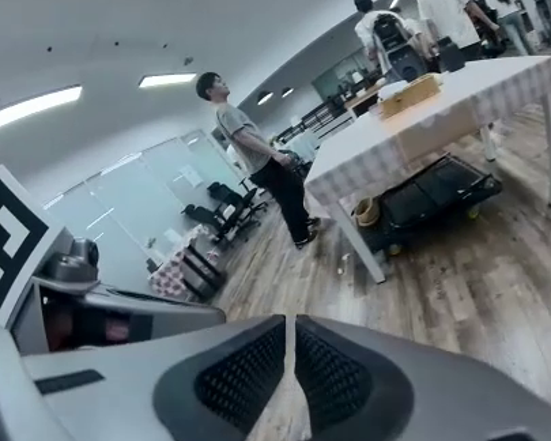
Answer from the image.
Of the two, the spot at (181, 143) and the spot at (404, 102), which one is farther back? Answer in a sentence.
The spot at (181, 143), it's more distant.
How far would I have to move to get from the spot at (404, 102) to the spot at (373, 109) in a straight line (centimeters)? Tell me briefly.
28.1 centimeters or so.
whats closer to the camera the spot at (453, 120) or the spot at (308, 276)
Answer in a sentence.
The spot at (453, 120) is closer.
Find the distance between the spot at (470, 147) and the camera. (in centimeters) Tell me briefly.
Approximately 132.7 centimeters.
